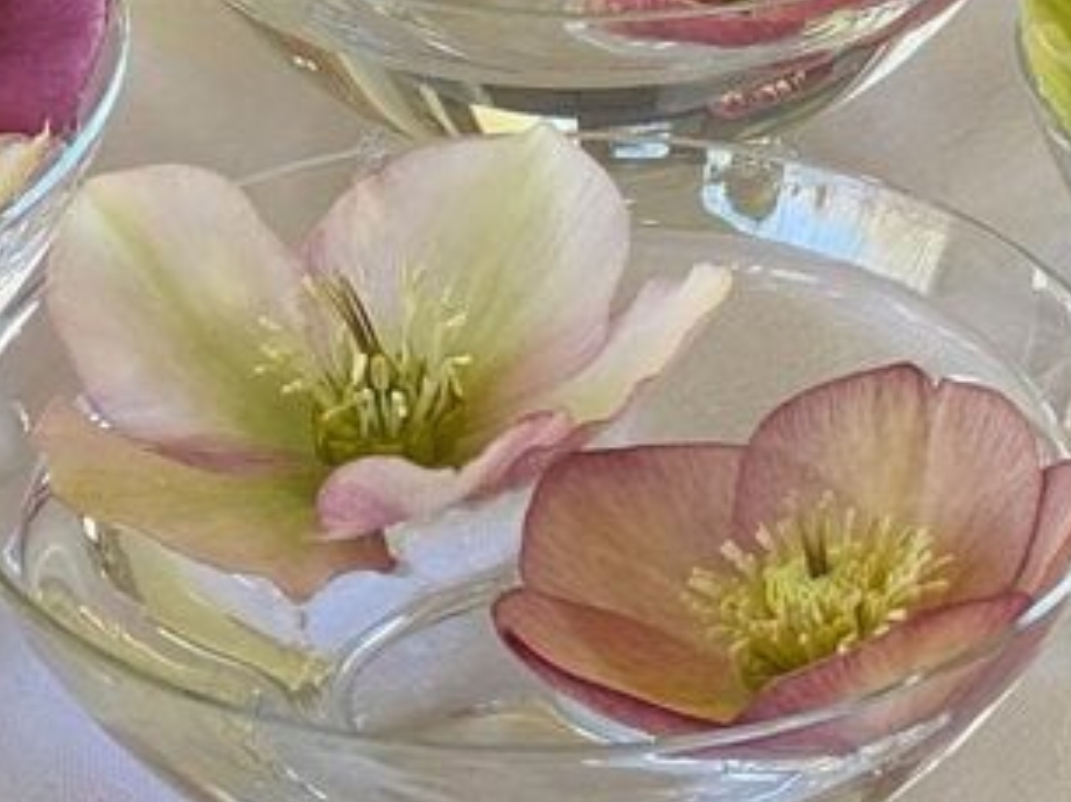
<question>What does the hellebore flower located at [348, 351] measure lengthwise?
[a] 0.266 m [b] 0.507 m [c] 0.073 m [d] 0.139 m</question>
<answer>c</answer>
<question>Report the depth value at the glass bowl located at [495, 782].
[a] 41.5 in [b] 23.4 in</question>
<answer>b</answer>
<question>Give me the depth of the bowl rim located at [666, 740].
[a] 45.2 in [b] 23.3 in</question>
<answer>b</answer>
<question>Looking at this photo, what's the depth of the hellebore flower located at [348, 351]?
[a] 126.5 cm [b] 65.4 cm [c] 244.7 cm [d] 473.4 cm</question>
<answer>b</answer>
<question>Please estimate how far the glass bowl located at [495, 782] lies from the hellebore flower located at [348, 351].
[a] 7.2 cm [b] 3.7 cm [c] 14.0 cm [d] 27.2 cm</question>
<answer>a</answer>
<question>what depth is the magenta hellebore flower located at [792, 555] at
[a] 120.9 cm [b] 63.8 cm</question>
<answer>b</answer>
